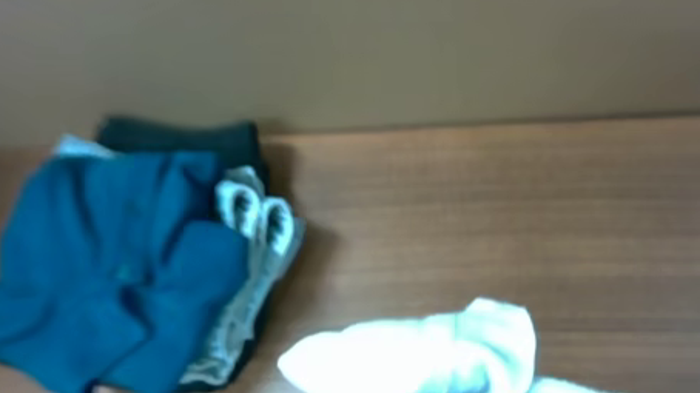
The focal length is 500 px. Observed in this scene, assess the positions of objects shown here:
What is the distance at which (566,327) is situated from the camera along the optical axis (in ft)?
1.413

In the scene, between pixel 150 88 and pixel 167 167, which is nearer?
pixel 167 167

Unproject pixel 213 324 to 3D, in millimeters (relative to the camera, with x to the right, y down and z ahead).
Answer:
(-111, 106, 413)

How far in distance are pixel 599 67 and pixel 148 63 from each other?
439mm

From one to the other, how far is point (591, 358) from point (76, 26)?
551 mm

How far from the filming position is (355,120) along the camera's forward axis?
0.571 metres

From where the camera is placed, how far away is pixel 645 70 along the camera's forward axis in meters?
0.462

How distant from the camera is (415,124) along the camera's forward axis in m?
0.567

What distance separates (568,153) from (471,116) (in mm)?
110

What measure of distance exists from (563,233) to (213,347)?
340mm

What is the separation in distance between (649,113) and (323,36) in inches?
13.81

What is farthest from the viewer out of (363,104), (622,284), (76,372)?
(363,104)

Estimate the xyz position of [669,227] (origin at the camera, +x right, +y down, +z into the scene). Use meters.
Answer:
(0.305, 0.029, 0.455)

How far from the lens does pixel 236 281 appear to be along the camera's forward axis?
1.358 ft

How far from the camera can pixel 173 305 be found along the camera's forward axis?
408 mm

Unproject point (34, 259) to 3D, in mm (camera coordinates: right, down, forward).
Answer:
(-268, 54, 438)

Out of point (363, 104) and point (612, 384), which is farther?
point (363, 104)

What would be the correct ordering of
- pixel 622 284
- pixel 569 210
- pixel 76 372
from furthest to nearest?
pixel 569 210 → pixel 622 284 → pixel 76 372

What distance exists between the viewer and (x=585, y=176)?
1.638ft

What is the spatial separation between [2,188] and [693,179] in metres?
0.801

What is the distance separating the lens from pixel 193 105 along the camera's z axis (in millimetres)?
571

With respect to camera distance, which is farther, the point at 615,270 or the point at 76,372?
the point at 615,270

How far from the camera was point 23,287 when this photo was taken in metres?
0.442
